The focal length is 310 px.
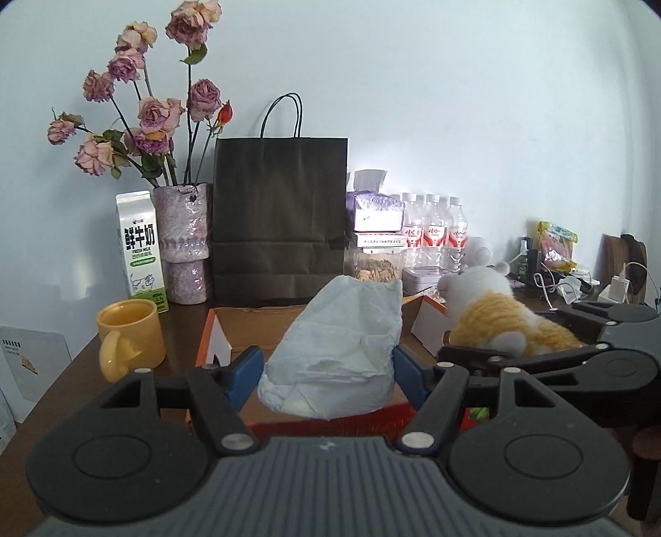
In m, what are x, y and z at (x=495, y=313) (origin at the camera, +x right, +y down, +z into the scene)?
(0.099, 0.022, 0.164)

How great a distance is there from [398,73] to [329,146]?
0.981ft

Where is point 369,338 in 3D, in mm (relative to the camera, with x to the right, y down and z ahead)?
(20, 31, 152)

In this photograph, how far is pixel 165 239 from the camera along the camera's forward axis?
1.728 feet

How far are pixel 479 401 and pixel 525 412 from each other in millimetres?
30

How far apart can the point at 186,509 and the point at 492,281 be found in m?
0.218

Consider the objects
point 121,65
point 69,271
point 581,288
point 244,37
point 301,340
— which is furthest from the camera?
point 581,288

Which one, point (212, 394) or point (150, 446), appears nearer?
point (150, 446)

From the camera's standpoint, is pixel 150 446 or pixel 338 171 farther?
pixel 338 171

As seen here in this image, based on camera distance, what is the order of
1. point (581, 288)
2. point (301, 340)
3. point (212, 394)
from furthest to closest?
point (581, 288) → point (301, 340) → point (212, 394)

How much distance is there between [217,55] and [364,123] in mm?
378

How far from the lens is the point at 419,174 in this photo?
2.244 ft

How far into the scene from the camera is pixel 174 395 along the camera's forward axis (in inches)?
3.40

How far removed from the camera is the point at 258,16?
51.0 centimetres

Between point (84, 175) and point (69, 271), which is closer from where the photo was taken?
point (84, 175)

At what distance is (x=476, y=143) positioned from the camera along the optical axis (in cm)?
68.0

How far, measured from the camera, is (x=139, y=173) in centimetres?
58.6

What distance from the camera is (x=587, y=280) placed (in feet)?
2.507

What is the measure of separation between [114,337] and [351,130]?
602 mm

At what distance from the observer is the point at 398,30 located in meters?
0.565

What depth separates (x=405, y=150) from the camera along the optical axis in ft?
2.174

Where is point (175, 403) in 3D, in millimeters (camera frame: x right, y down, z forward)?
(-51, 42, 87)

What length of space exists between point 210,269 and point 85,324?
0.478 metres
